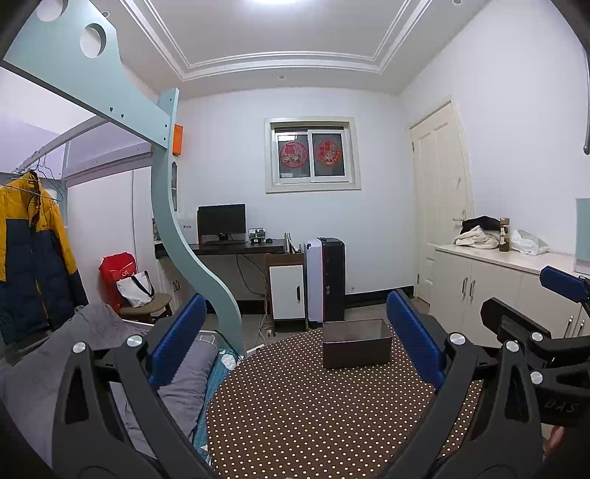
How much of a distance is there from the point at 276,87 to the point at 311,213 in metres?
1.54

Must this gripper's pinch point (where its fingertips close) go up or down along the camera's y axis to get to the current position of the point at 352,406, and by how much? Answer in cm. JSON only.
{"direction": "down", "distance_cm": 25.6}

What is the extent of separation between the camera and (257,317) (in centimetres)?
216.7

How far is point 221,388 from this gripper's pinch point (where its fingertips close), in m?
0.36

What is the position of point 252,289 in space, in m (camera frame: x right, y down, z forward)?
(-0.467, 0.661, 2.355)

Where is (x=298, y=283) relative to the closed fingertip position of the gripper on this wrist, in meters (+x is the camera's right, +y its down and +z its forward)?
(0.016, 0.404, 1.630)

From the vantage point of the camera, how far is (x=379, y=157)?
7.883ft

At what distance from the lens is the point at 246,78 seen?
2.07m

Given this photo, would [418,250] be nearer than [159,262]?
No

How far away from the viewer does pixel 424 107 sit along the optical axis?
1898 mm

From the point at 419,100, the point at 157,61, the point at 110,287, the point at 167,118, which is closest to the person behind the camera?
the point at 167,118

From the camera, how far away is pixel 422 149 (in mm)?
2126

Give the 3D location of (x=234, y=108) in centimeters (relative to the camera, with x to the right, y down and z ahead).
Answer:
(-71.2, -136.5, 230.3)

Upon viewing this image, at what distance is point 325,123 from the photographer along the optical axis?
2383 mm

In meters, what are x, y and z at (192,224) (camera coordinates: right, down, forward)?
(-1.105, -0.040, 2.264)

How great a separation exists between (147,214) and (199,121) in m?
1.26

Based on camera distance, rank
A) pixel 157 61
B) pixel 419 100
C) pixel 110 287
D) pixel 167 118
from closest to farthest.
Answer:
pixel 167 118
pixel 110 287
pixel 157 61
pixel 419 100

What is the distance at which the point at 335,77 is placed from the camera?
214.1 centimetres

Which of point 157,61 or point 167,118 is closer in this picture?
point 167,118

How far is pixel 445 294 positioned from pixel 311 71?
2392 millimetres

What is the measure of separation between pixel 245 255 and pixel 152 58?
2.25 metres

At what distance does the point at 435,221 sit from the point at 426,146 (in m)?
0.80

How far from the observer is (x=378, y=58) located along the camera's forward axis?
1821 millimetres

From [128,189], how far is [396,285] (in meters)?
3.00

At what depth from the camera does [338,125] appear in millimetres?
2414

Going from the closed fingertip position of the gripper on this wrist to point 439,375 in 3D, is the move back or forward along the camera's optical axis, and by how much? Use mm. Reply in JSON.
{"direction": "back", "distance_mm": 72}

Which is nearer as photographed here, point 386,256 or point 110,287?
point 110,287
